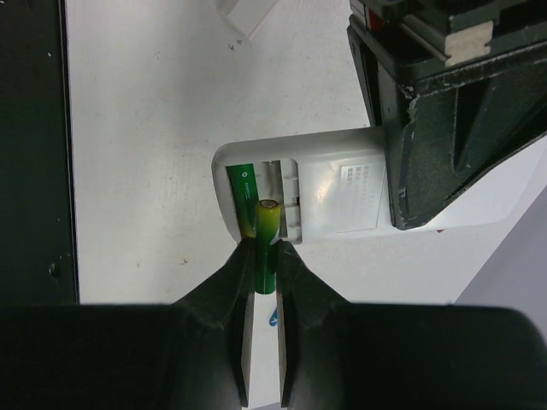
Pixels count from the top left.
- closer to camera: pixel 487,86 or pixel 339,185? Format: JSON
- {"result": "pixel 487,86"}
- Compared with pixel 462,111, is pixel 326,173 farther from the camera? Format: JSON
- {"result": true}
- In this picture, how far from the camera is pixel 349,36? Report lengths in centimeters. Format: JSON
- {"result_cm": 13.1}
- What's the z-distance of pixel 364,178 from the camera? Report lengths in centimeters. Format: JSON
- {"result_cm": 13.2}
- Estimate depth: pixel 504,144. Report lengths in centimeters. Format: JSON
- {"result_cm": 11.5}
- How far do you reckon pixel 339,185 is from pixel 364,178? Report lengths in centimeters. Format: JSON
- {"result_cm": 1.0}
